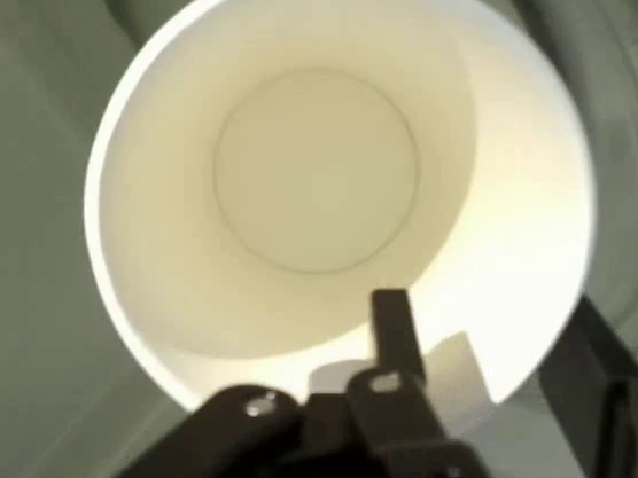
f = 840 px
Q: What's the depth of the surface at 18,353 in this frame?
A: 405 mm
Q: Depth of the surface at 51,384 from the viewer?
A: 416 mm
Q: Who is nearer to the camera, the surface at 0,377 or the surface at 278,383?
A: The surface at 278,383
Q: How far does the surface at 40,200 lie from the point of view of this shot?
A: 408 mm
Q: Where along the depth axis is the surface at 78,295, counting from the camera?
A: 423 mm
